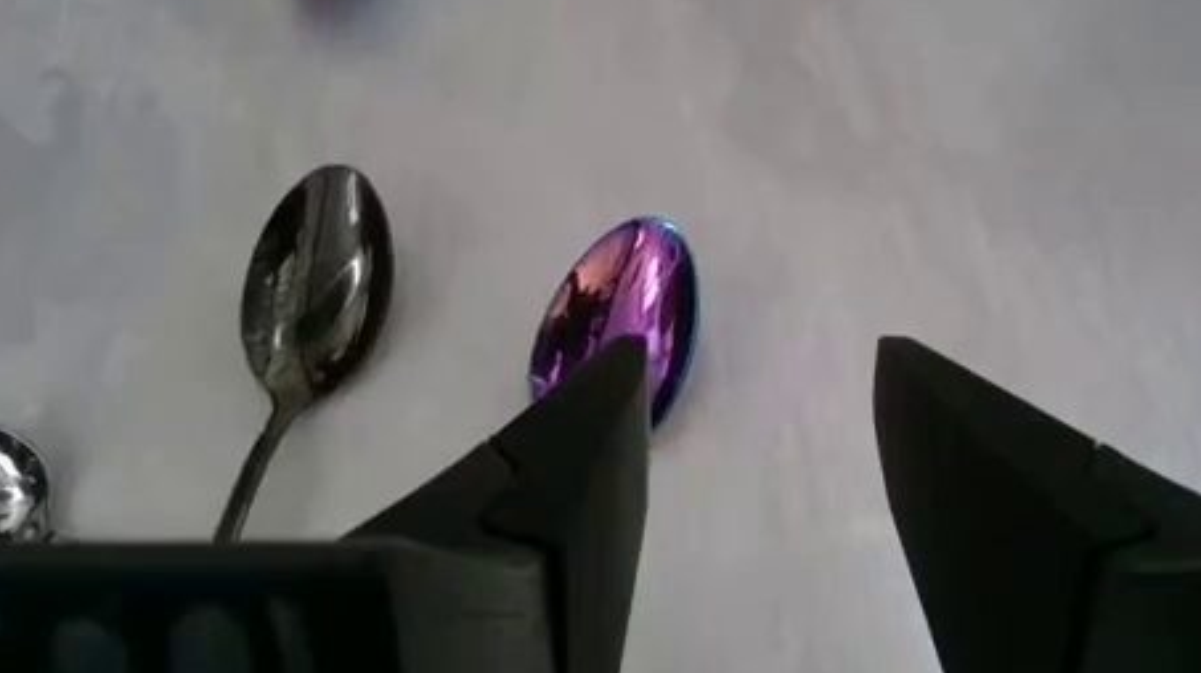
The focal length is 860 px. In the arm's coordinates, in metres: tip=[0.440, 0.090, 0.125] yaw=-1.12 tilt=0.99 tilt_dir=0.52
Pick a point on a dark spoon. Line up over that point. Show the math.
Dark spoon: pixel (316, 298)
Spot straight below the gripper: (787, 596)
Offset right in the picture ≈ -0.122 m
Offset up in the picture ≈ 0.074 m
Picture right, in the arm's axes = (cos(yaw), sin(yaw)) = (cos(-1.12), sin(-1.12)) = (0.436, -0.900)
Picture up, in the arm's axes = (-sin(yaw), cos(yaw)) = (0.900, 0.436)
Move = offset right × picture right + offset up × picture up = -0.122 × (0.436, -0.900) + 0.074 × (0.900, 0.436) = (0.013, 0.142) m
Goal = tip + move = (0.440, 0.090) + (0.013, 0.142) = (0.453, 0.232) m
Length of the move = √(0.013² + 0.142²) = 0.143 m
Lined up before moving (within 0.02 m)? 0.143 ≥ 0.02, so no
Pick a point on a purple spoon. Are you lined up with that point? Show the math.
Purple spoon: pixel (616, 308)
Spot straight below the gripper: (787, 596)
Offset right in the picture ≈ -0.039 m
Offset up in the picture ≈ 0.064 m
Picture right, in the arm's axes = (cos(yaw), sin(yaw)) = (cos(-1.12), sin(-1.12)) = (0.436, -0.900)
Picture up, in the arm's axes = (-sin(yaw), cos(yaw)) = (0.900, 0.436)
Move = offset right × picture right + offset up × picture up = -0.039 × (0.436, -0.900) + 0.064 × (0.900, 0.436) = (0.041, 0.063) m
Goal = tip + move = (0.440, 0.090) + (0.041, 0.063) = (0.481, 0.153) m
Length of the move = √(0.041² + 0.063²) = 0.075 m
Lined up (within 0.02 m)? 0.075 ≥ 0.02, so no
